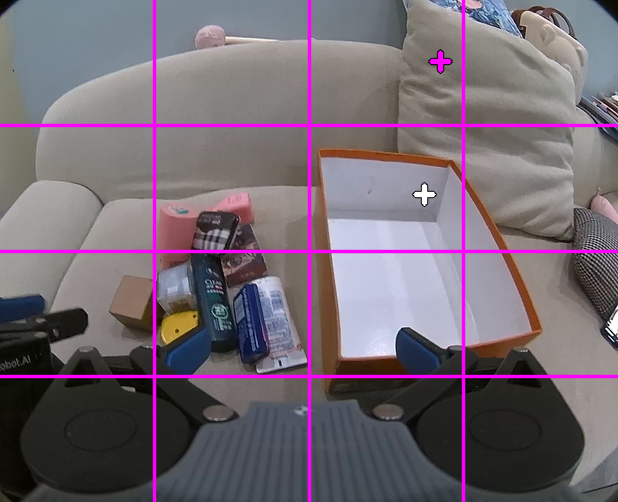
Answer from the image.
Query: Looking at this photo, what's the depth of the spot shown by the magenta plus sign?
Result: Maybe 0.332 m.
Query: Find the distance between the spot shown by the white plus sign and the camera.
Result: It's roughly 0.402 m from the lens.
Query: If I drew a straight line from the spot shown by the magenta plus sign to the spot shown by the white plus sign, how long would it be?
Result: Around 0.223 m, point to point.
